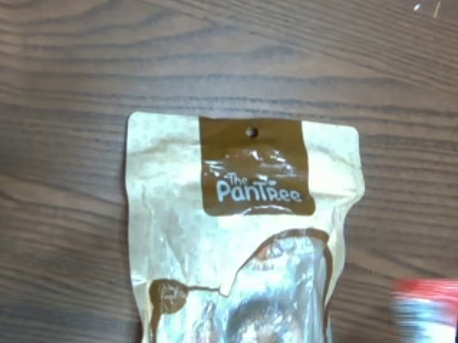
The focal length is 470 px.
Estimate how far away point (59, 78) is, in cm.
27.9
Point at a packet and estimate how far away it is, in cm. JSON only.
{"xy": [247, 184], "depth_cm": 29.1}
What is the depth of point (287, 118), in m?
0.310
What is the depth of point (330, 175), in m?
0.310
